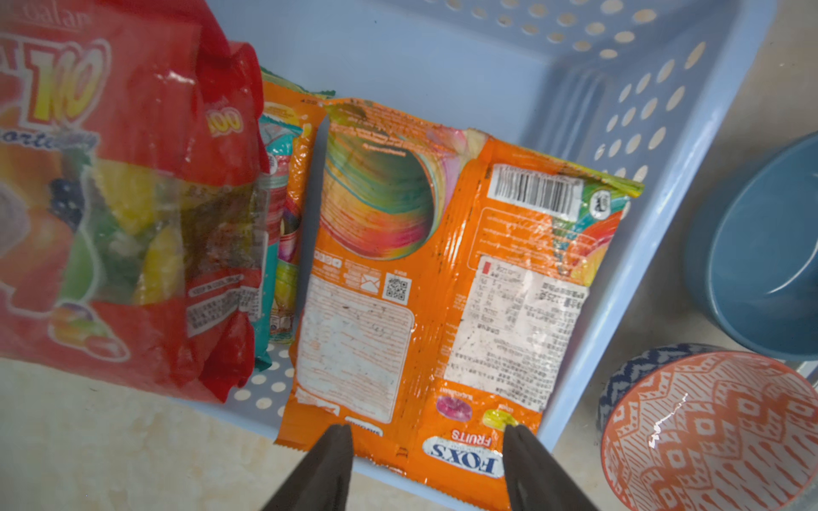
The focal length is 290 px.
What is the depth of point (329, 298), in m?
0.136
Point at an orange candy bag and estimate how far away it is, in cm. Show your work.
Position in the image: (456, 267)
Edges: (383, 464), (487, 136)
Size in the image = √((487 - 383)² + (464 - 136)²) = 344 px
Actual size ≈ 15.9 cm
Distance = focal length × actual size / size in the image = 290 × 15.9 / 344 = 13.4 cm
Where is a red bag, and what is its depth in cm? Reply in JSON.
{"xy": [132, 103], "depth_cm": 9.7}
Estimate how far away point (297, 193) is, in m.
0.172
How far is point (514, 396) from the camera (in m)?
0.133
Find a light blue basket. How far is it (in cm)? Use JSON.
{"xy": [592, 80], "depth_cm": 16.8}
